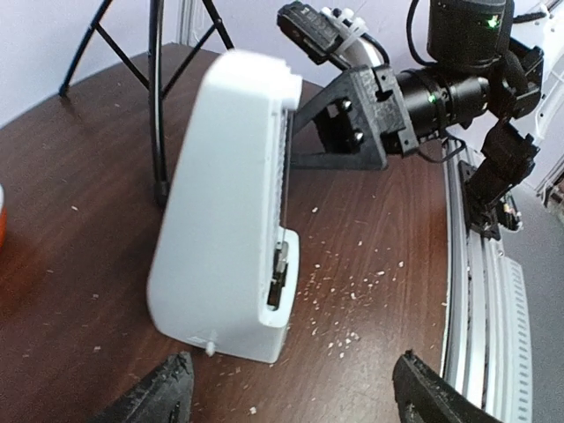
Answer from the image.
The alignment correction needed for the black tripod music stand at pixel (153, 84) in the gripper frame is 141 mm left and 103 mm up.
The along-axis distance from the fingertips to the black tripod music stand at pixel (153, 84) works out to 223 mm.
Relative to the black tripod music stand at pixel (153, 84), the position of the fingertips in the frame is lower.
